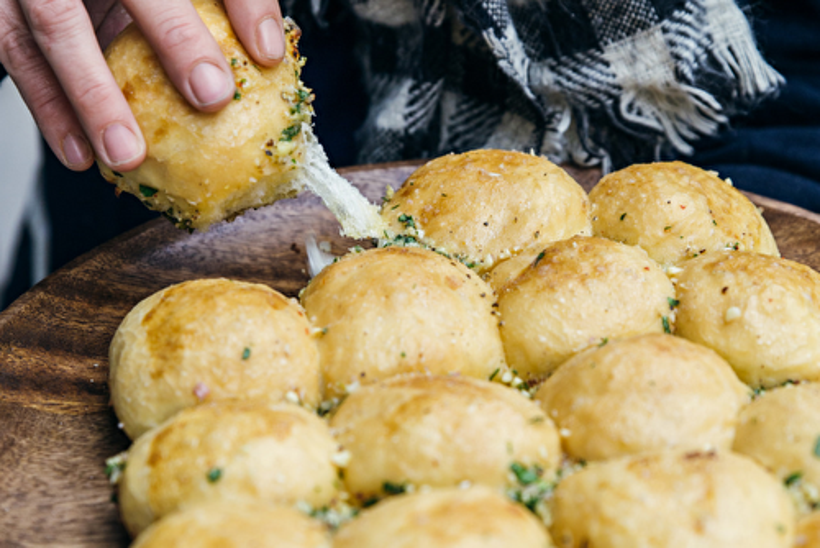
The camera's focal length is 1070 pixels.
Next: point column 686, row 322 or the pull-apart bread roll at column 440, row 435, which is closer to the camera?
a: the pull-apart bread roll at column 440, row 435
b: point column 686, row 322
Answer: a: the pull-apart bread roll at column 440, row 435
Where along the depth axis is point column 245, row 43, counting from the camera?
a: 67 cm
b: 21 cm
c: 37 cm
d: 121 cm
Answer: c: 37 cm
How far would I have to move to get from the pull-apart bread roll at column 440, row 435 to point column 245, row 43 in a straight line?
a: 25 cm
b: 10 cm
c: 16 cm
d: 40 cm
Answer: c: 16 cm
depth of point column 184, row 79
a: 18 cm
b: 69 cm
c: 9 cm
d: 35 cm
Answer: d: 35 cm
